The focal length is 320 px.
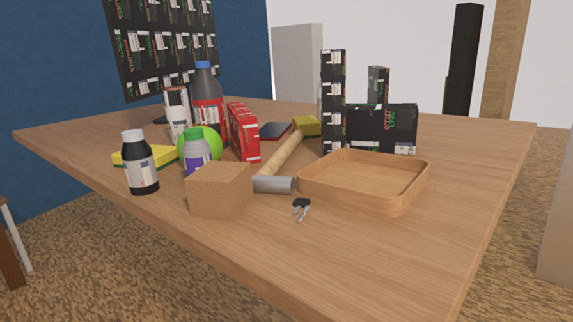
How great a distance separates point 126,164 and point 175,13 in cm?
66.3

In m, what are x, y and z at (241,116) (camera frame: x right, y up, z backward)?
(-0.085, 0.083, -0.596)

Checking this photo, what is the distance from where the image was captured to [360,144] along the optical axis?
61.9 centimetres

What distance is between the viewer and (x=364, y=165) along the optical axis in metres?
0.55

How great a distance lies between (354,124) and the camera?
23.98 inches

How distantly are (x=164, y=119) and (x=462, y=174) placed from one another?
840 mm

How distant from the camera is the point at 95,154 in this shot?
720mm

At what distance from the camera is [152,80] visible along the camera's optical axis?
84.3 cm

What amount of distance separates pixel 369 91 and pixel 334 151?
1.21 metres

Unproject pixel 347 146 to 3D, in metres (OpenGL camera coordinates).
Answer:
(0.121, 0.028, -0.629)

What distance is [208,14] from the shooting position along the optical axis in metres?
1.19

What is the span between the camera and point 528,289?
4.868ft

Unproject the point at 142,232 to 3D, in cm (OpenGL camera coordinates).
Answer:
(-98.2, -48.6, -216.3)

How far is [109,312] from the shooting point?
1.51 meters

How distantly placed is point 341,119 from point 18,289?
205.1 centimetres

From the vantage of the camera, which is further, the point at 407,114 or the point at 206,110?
the point at 206,110

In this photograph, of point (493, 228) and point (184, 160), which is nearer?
point (493, 228)

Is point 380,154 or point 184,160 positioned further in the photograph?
point 380,154

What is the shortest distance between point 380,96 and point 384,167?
1081 millimetres

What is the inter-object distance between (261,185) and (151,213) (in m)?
0.16

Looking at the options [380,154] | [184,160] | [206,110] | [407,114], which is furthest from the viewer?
[206,110]

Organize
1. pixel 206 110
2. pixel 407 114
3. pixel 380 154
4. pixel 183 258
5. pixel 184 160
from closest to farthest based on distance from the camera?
pixel 184 160
pixel 380 154
pixel 407 114
pixel 206 110
pixel 183 258

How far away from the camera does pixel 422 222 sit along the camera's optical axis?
14.95 inches
